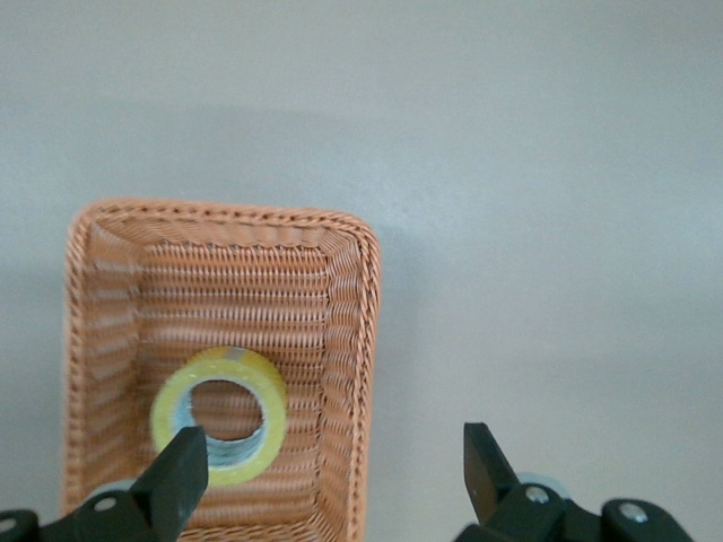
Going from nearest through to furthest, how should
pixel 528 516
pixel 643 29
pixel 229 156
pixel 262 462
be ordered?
pixel 528 516
pixel 262 462
pixel 229 156
pixel 643 29

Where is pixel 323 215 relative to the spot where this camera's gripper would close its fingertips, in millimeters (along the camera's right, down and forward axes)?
(-22, -106, 187)

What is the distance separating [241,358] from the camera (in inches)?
14.77

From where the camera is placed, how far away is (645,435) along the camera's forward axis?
0.470m

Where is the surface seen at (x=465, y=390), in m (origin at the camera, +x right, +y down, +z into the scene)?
(0.103, 0.119, 0.441)

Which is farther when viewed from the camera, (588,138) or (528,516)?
(588,138)

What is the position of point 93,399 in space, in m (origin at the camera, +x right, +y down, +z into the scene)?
(-0.222, 0.104, 0.355)

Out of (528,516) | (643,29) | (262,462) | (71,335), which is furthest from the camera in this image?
(643,29)

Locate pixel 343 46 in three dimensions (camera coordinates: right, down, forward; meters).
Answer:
(-0.019, -0.209, 0.402)

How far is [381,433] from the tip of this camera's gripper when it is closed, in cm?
29.0

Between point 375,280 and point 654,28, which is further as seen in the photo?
point 654,28

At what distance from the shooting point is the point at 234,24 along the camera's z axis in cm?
38.9

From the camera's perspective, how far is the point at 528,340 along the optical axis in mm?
446

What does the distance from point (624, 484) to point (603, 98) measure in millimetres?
410

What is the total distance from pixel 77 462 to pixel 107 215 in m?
0.198

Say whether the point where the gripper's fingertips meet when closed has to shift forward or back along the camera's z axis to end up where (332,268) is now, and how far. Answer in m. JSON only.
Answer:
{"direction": "forward", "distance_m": 0.240}

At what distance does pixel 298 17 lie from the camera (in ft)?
1.297

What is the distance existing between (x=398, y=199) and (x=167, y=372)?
27.0cm

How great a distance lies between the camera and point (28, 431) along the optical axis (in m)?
0.395

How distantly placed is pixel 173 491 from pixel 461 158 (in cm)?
37.7

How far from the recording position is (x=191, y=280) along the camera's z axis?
0.399 m

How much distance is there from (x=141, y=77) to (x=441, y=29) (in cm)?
27.7

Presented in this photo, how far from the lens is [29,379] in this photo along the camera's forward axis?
392 millimetres

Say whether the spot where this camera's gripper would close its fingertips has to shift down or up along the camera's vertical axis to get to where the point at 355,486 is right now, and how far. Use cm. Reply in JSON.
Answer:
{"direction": "down", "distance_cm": 12.8}

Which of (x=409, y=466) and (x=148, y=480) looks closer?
(x=148, y=480)

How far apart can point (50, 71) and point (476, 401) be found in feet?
1.628

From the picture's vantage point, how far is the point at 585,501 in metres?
0.467
